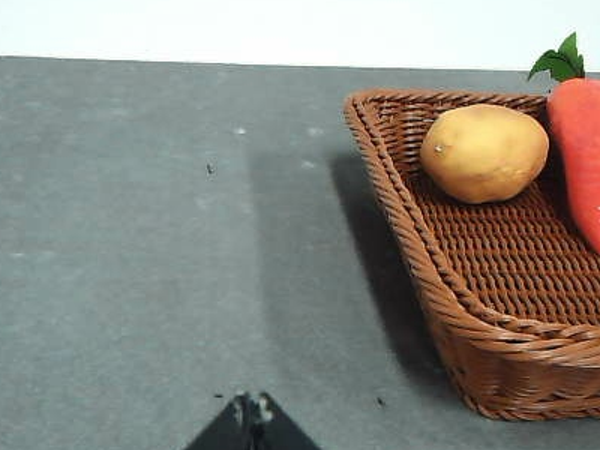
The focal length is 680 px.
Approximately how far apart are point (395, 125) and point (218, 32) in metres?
0.307

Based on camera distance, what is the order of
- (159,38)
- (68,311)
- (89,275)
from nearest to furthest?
(68,311) → (89,275) → (159,38)

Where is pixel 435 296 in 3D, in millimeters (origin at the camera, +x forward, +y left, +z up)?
(275, -54, -29)

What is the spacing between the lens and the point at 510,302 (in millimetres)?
365

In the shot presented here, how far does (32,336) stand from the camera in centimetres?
31.7

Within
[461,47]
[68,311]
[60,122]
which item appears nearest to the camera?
[68,311]

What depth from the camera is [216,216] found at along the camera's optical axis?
440mm

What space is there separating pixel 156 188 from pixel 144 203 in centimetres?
2.3

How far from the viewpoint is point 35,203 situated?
1.425ft

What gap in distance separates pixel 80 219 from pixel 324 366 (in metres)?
0.193

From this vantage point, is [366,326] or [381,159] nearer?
[366,326]

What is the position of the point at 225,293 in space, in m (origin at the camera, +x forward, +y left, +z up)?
(0.365, 0.040, -0.037)

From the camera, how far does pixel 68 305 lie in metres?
0.342

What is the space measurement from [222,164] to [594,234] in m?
0.255

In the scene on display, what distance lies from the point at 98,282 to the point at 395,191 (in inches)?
6.50

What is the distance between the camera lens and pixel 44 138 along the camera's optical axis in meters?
0.525

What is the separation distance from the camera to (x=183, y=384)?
0.300 meters

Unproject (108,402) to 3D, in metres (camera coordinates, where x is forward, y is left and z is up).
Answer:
(0.284, 0.082, -0.077)

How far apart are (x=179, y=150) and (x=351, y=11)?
30.5cm

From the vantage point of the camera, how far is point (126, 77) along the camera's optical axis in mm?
679

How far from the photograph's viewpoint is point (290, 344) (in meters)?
0.333

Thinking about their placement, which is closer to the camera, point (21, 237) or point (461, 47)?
point (21, 237)

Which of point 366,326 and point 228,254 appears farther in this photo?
point 228,254
